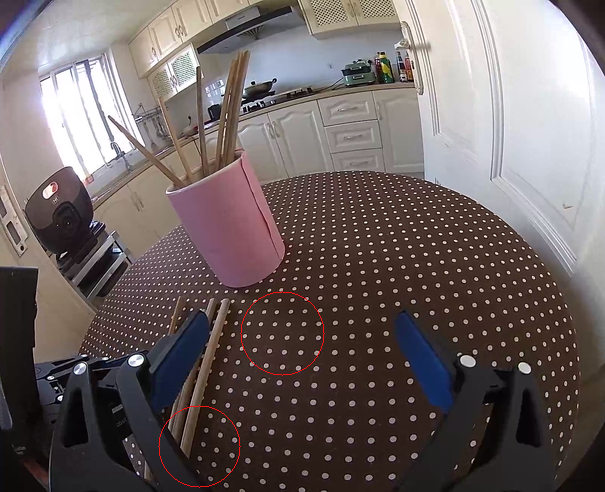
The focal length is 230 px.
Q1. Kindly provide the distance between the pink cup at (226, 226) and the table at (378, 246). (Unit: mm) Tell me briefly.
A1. Just about 139 mm.

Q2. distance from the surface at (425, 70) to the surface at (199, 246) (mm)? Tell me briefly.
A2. I'd say 689 mm.

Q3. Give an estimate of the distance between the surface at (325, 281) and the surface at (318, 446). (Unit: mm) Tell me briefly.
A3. The distance is about 134 mm.

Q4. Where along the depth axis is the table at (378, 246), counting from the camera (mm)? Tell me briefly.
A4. Close to 215 mm.

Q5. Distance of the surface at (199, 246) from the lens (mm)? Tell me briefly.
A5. Close to 199 mm.

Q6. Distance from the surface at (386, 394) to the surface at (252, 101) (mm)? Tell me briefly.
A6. About 2108 mm, straight-line.

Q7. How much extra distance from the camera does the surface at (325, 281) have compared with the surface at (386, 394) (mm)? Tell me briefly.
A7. Close to 88 mm.

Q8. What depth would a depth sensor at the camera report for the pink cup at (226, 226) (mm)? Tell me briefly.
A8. Roughly 183 mm.

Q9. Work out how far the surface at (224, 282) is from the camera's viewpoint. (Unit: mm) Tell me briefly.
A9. Approximately 225 mm.

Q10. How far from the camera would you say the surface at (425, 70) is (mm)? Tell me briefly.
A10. I'd estimate 437 mm.

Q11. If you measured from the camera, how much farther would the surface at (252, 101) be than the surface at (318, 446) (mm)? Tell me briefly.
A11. About 1591 mm further away.

